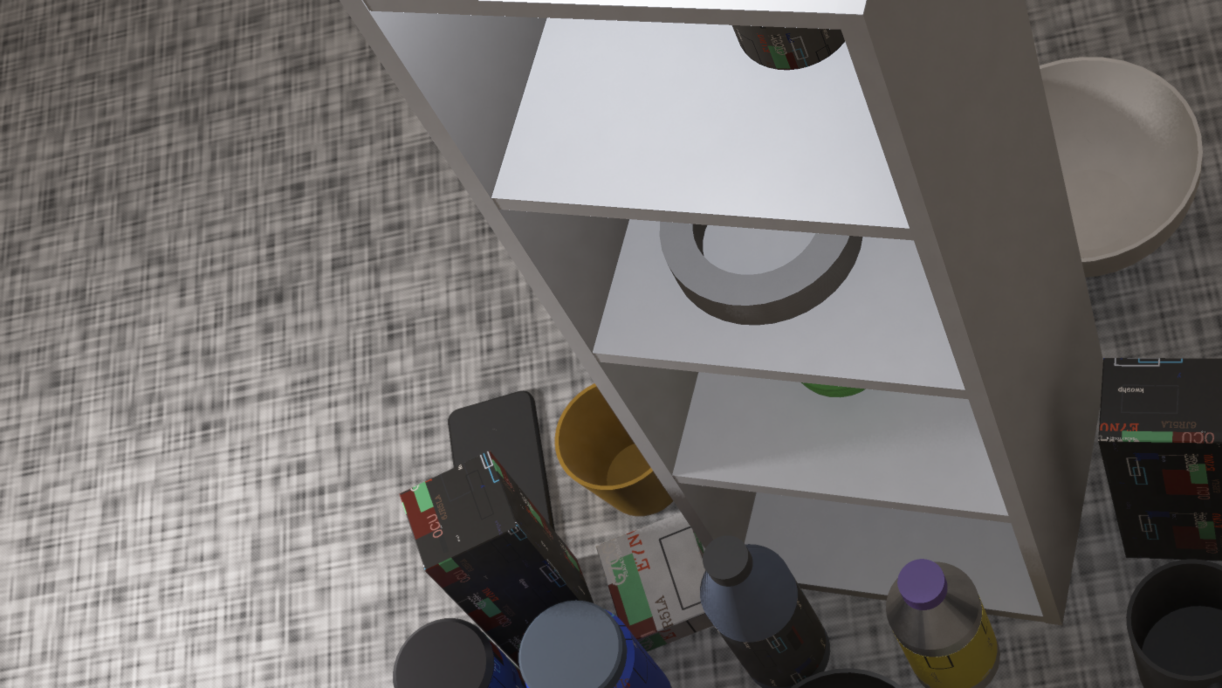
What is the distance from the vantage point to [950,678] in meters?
1.451

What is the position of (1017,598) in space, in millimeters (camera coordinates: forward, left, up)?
(1495, -279, -175)

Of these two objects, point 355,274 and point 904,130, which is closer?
point 904,130

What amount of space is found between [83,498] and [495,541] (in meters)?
0.499

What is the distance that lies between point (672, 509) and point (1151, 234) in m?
0.400

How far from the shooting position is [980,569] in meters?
1.512

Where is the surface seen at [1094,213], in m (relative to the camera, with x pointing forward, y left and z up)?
(1.624, -0.361, 0.097)

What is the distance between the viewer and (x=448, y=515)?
144.3 cm

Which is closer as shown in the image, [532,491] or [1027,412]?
[1027,412]

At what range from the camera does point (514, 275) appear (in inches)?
69.13

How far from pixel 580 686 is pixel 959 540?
0.295 metres

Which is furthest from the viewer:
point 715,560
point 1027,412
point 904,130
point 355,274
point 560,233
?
point 355,274

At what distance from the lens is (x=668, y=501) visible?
161.2 centimetres

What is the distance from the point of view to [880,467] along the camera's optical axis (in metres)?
1.375

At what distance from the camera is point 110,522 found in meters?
1.760

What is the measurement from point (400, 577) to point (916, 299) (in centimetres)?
58.4

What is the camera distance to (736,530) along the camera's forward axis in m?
1.553

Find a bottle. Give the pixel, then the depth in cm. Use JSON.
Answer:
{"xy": [762, 613], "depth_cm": 141.1}
